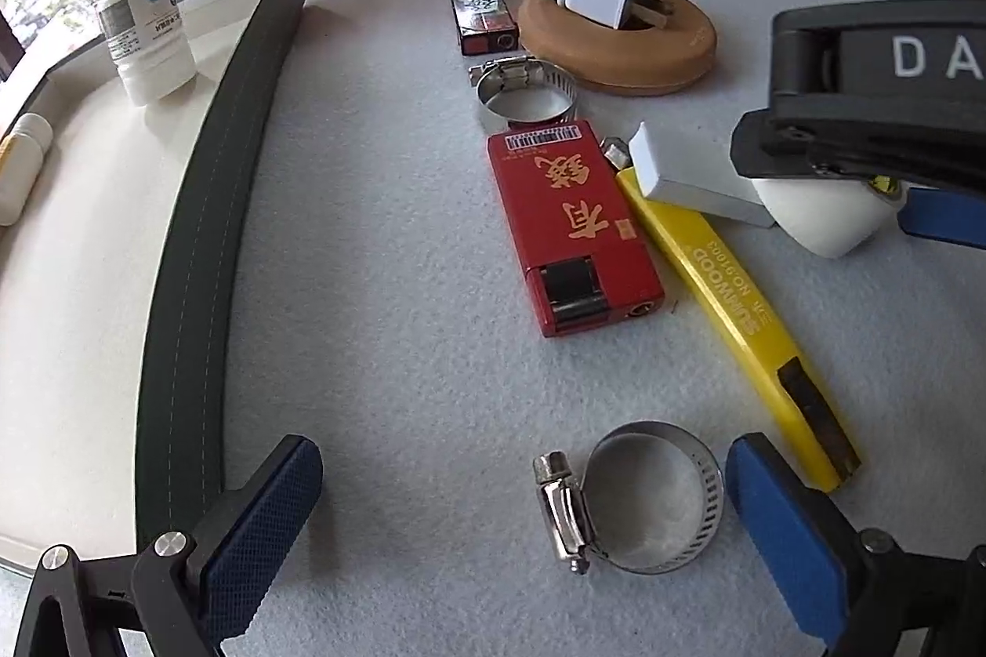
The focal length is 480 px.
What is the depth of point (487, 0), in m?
0.185
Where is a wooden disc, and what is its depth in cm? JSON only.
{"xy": [632, 62], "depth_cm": 15.5}
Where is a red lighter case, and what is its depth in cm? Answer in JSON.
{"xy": [584, 260], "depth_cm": 12.5}
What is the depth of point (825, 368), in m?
0.120
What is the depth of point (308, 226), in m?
0.143
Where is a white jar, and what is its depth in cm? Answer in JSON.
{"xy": [157, 45], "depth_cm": 14.5}
